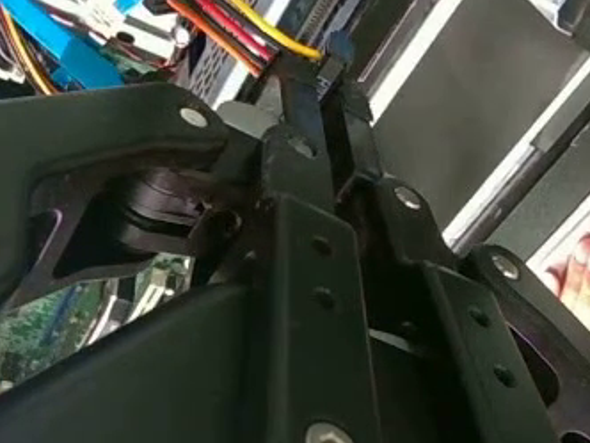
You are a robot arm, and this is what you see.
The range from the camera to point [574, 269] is 48.6 cm.
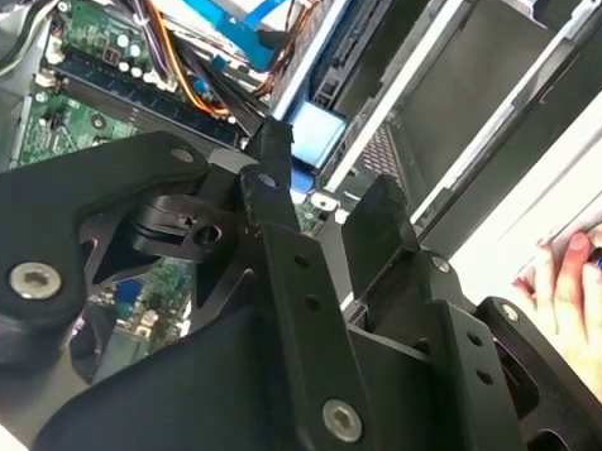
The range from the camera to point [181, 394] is 6.8 cm.
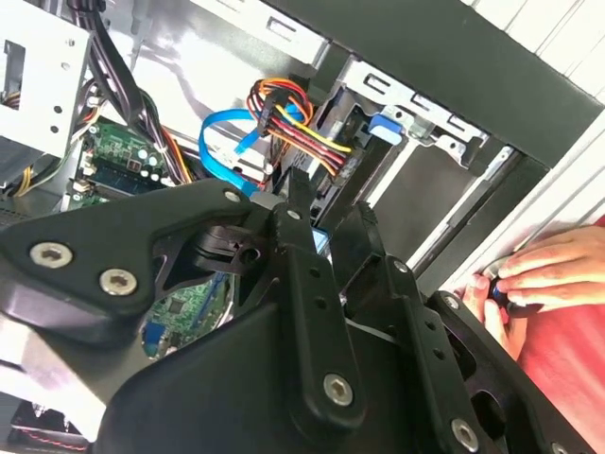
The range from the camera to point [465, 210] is 20.9 cm.
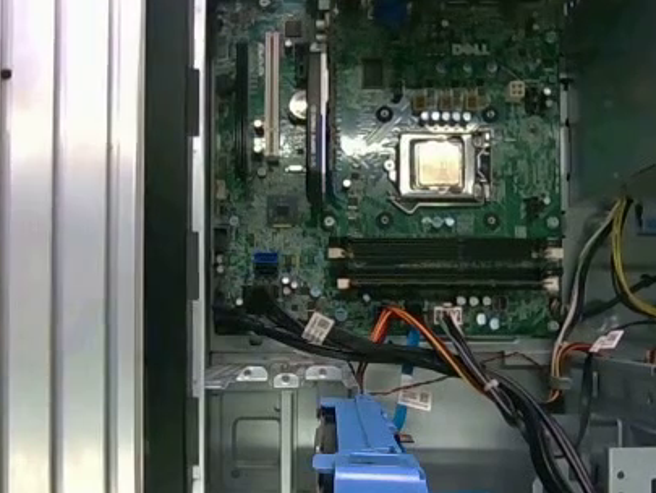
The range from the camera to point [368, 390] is 39.9 cm.
